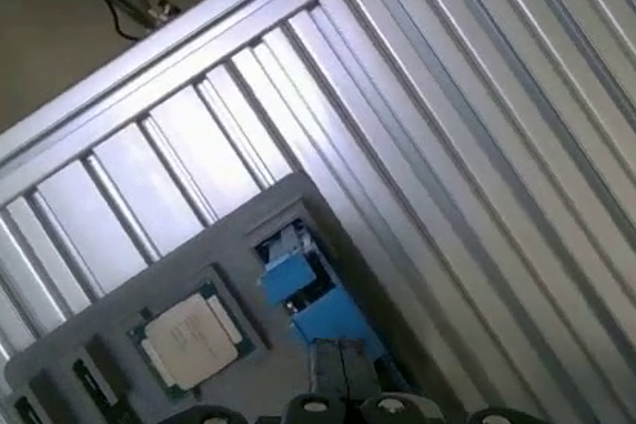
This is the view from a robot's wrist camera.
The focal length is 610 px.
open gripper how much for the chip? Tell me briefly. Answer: The real width of the chip is roughly 0.048m.
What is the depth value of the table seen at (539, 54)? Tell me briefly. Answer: The table appears at a camera distance of 0.353m.
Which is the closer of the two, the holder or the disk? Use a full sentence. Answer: Of the holder and the disk, the one in front from the camera's view is the disk.
